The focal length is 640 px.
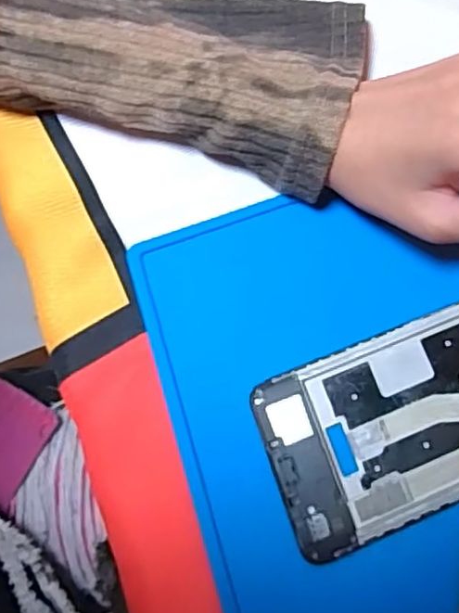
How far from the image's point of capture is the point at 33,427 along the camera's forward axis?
43.3 centimetres

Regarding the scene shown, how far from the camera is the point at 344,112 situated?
25.3 centimetres

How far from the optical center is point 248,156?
277 millimetres

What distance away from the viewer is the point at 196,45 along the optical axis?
271 millimetres

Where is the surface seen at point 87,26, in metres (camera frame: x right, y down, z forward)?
(-0.061, -0.123, 0.274)

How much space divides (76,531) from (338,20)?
31.7 centimetres

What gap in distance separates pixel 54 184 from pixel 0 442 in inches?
7.76

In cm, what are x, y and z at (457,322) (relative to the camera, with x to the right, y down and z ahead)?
(10.0, 0.6, 27.0)

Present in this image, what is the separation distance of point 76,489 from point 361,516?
0.673ft

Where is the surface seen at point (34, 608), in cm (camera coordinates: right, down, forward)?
(-9.8, 15.4, 39.3)

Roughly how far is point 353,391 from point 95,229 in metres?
0.136

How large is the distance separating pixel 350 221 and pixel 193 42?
107mm

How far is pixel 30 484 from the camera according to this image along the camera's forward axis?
0.426 metres

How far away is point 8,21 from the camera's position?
0.907 feet

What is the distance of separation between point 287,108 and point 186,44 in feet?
0.180

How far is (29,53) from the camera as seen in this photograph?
0.280 metres

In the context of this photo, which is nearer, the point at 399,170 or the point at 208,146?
the point at 399,170

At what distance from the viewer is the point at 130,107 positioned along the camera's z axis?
0.282m

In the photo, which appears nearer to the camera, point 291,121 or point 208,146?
point 291,121

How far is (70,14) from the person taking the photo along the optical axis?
277 mm
